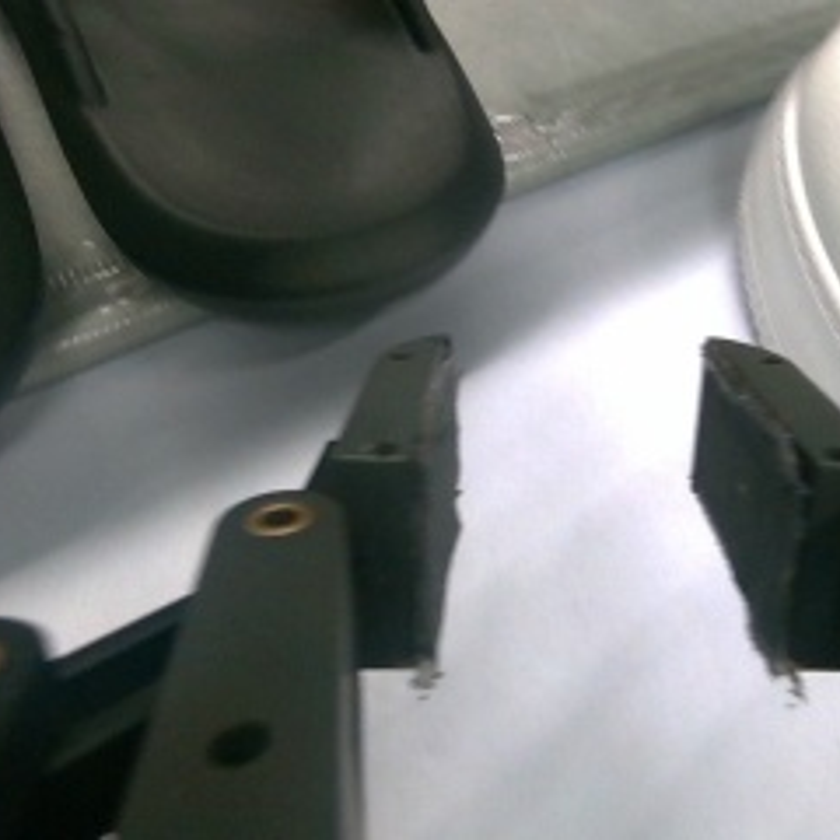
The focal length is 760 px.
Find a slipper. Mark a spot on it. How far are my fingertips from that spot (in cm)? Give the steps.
Where the fingertips would meet: at (562, 387), depth ≈ 10.8 cm
Slipper: at (274, 127), depth ≈ 16.0 cm
Forward = object depth − fingertip depth = 16.0 − 10.8 = 5.2 cm
Right of the fingertips ≈ -5.8 cm
Down from the fingertips ≈ -5.7 cm
Straight-line distance = √(forward² + right² + down²) = √(5.2² + (-5.8)² + (-5.7)²) = 9.7 cm
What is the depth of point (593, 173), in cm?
22.0
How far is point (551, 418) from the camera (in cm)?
16.9
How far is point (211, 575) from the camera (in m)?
0.068
